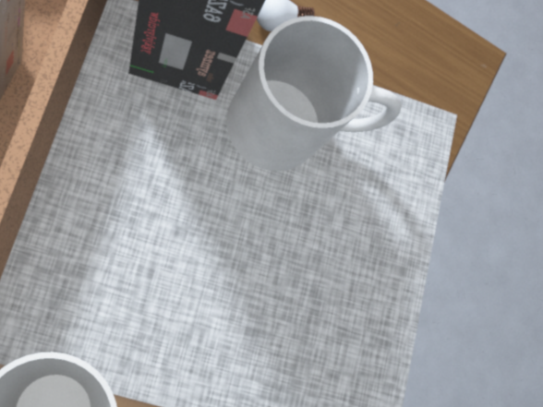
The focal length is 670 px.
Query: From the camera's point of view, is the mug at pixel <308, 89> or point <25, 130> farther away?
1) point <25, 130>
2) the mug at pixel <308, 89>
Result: 2)
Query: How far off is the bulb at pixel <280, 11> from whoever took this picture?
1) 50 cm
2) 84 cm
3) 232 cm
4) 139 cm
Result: 1)
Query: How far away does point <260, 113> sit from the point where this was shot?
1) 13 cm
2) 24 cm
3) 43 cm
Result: 3)
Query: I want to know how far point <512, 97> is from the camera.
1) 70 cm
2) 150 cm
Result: 2)
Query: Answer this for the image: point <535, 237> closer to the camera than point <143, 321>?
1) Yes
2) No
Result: 2)
